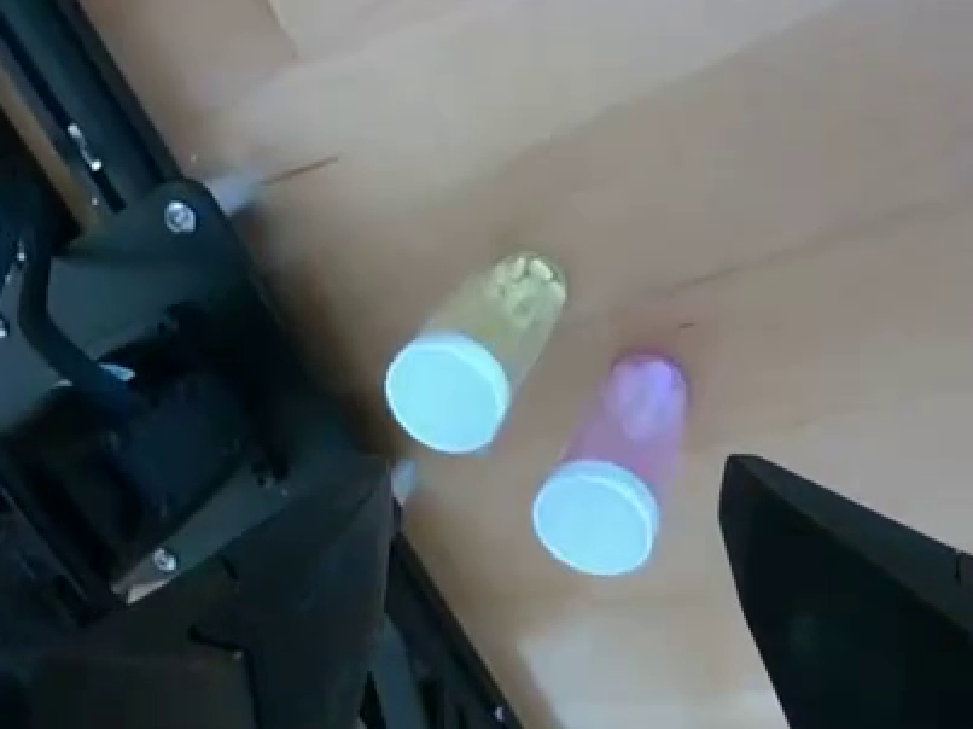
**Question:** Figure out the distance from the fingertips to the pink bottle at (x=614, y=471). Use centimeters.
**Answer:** 6.0 centimeters

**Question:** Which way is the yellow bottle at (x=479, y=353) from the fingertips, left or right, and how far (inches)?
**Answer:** left 0.4 inches

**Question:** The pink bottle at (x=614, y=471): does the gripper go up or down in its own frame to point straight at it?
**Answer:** down

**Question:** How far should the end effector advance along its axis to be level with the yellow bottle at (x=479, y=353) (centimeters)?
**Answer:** 5.7 centimeters

